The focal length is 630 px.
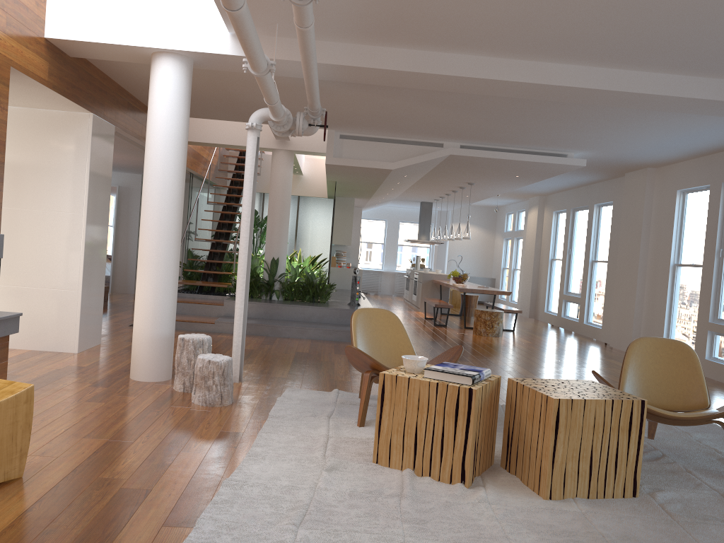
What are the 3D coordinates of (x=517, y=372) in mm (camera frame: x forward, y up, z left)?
(6770, -1096, -1683)

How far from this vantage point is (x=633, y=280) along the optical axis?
9.21 m

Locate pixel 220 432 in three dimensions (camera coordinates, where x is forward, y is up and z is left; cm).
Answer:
(385, -99, 87)

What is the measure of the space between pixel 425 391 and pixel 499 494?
0.62m

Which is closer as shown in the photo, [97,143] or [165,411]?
[165,411]

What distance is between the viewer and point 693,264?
814cm

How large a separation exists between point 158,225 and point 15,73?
1.46 meters

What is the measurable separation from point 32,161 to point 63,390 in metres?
2.50

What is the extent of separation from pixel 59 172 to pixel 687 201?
25.0 feet

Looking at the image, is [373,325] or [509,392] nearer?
[509,392]

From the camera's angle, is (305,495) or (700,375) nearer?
(305,495)

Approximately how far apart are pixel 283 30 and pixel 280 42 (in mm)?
166

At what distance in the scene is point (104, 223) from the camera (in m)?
6.40

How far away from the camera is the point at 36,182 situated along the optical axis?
5.89 m

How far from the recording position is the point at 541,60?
16.3 ft

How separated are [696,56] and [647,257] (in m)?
4.97

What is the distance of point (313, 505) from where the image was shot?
2831 mm

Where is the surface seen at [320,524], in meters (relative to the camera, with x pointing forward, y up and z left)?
(2.64, -1.07, 0.17)

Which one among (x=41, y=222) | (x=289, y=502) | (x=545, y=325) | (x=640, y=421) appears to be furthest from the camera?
(x=545, y=325)

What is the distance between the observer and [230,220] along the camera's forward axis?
1092 centimetres

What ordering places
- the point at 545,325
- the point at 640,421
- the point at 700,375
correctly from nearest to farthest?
the point at 640,421 < the point at 700,375 < the point at 545,325

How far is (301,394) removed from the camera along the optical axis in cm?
500

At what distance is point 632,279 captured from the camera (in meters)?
9.25
